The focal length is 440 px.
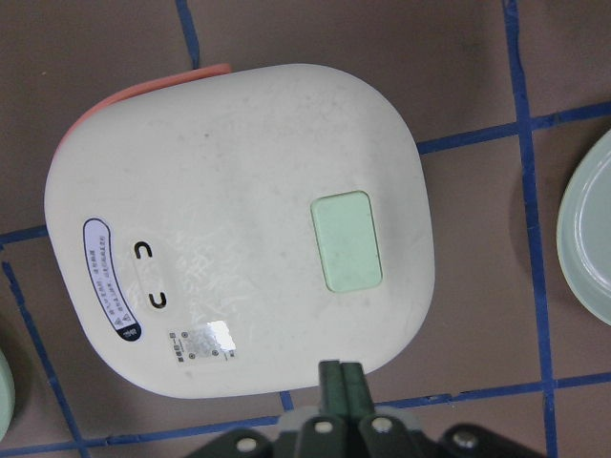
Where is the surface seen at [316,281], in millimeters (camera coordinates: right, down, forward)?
(2, 26, 201)

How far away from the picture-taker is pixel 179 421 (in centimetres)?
46.0

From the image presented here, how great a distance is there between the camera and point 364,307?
204 mm

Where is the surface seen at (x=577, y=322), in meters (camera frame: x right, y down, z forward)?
(0.235, 0.086, 0.388)

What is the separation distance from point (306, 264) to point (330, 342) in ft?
0.134

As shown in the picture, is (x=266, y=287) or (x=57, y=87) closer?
(x=266, y=287)

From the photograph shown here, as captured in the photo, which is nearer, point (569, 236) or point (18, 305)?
point (569, 236)

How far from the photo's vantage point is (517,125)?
348 mm

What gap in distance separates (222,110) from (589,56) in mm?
296

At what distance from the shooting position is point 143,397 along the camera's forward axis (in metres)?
0.456

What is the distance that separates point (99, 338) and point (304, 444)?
0.512ft

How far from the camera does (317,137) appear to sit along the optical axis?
0.608ft

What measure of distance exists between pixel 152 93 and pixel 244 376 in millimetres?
144

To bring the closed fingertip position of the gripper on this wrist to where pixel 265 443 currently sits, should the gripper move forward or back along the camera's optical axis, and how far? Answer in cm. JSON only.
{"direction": "back", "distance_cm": 5.5}

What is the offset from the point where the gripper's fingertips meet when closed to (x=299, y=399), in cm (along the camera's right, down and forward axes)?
(-2.3, 11.3, 28.1)

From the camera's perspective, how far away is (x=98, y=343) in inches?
8.83

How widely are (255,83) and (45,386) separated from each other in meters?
0.442

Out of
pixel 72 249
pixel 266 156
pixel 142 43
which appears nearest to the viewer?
pixel 266 156

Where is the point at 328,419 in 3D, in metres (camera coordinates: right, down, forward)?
(0.005, 0.050, 0.115)

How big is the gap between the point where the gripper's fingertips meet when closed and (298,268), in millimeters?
60

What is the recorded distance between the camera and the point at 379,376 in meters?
0.422

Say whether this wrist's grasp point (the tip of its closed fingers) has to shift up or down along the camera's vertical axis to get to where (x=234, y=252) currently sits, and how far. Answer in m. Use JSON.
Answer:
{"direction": "up", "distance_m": 0.048}

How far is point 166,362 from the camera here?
0.725 feet

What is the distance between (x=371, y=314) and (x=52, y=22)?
1.165ft

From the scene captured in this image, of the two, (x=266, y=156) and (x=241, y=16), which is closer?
(x=266, y=156)

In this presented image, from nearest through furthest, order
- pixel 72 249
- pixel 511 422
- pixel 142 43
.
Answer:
pixel 72 249, pixel 142 43, pixel 511 422

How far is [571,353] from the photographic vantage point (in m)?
0.397
